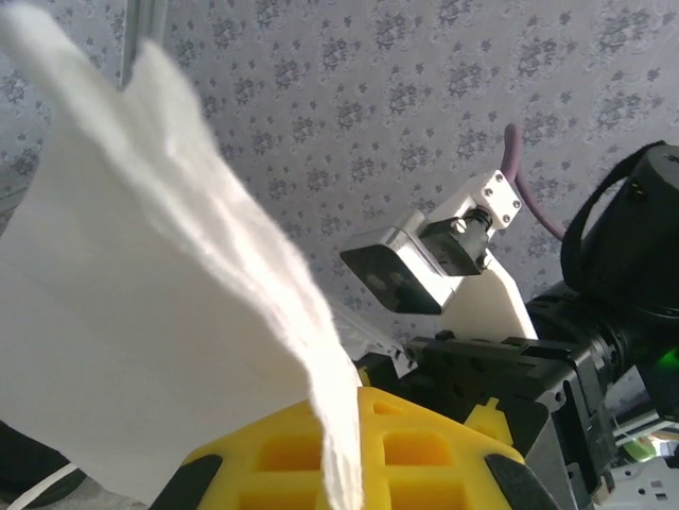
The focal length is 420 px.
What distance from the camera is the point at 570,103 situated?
1.685 feet

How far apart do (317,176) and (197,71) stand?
264mm

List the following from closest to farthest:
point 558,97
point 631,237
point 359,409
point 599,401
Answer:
1. point 359,409
2. point 599,401
3. point 631,237
4. point 558,97

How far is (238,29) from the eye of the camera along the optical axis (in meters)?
0.622

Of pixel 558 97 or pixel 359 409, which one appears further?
pixel 558 97

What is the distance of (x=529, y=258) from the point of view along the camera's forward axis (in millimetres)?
640

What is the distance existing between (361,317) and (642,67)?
0.581 meters

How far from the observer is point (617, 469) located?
1.326 ft

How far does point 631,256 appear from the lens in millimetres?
171

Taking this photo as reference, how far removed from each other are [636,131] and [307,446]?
23.29 inches

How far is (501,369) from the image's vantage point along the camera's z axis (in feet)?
0.508

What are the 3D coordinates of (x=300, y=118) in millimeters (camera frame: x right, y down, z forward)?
(-70, -218, 662)

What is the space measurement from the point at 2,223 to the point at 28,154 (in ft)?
0.384

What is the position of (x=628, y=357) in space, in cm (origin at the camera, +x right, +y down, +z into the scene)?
(13.3, 4.8, 19.2)

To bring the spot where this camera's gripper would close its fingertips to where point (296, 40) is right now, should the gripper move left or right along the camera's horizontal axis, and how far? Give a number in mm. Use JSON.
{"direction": "left", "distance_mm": 71}

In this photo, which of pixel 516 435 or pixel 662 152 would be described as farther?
pixel 662 152

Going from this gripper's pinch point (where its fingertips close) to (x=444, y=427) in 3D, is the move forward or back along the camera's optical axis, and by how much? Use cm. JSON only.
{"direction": "back", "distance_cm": 2.2}

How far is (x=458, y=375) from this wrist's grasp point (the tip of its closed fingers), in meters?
0.097

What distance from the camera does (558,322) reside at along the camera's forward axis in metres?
0.190

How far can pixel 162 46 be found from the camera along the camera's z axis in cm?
68.8

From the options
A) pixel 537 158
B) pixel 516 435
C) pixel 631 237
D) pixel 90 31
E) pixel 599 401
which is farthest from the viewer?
pixel 90 31

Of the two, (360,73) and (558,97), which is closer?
(558,97)

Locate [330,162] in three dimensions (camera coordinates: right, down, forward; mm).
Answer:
(-23, -153, 683)

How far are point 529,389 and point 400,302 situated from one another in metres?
0.060

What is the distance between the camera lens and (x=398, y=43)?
1.805ft

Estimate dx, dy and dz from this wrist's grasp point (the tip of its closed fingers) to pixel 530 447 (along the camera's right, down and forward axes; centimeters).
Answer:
(5.1, 1.9, 2.3)

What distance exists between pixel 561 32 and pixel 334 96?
30.4 cm
